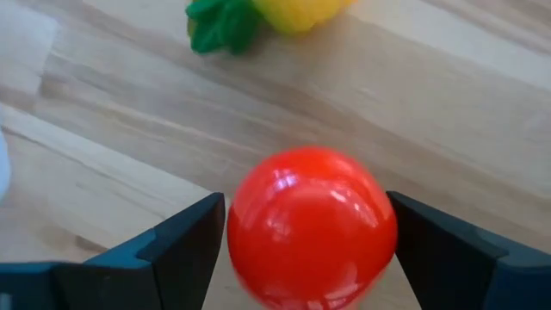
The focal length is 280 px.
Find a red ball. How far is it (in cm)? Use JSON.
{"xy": [312, 231], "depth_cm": 7.7}
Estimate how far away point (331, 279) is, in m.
0.077
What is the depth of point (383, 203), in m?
0.085
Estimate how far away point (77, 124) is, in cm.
12.2
